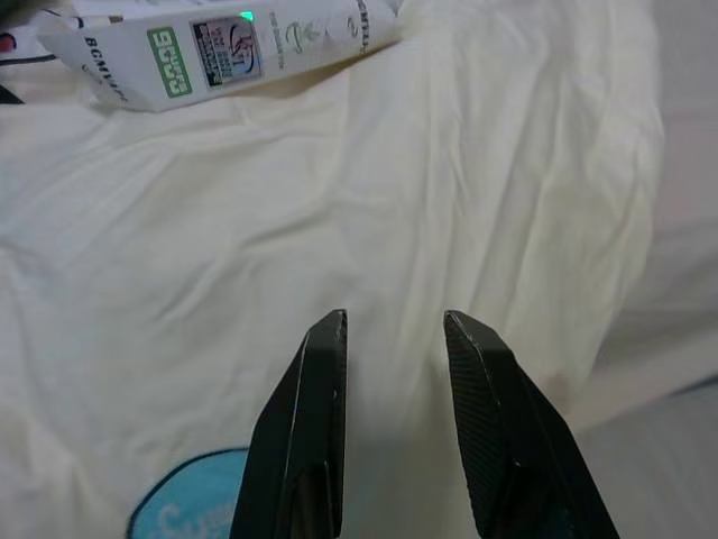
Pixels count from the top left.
Is the carton at (214, 53) nearer to the point the photo was taken from than the point at (145, 327)? Yes or no?
Answer:
No
Distance of the point at (388, 215) from the lens, in millimetres?
Answer:
179 millimetres.
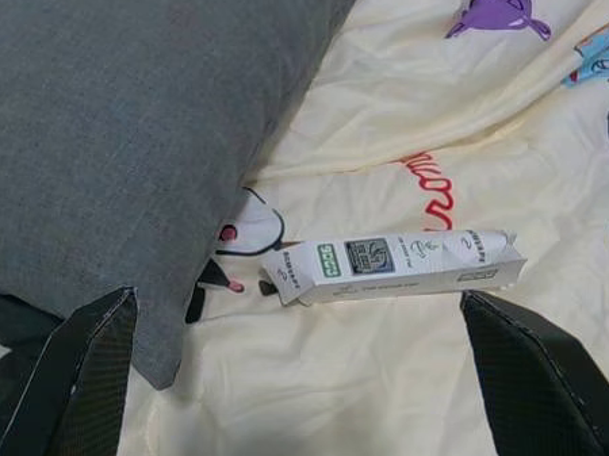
Is the small white carton at (393, 267) nearer to the point the photo was taken from than the point at (524, 237)? Yes or no?
Answer:
Yes
Distance of the point at (214, 204) from the lens, in millimetres?
Answer:
272 millimetres.
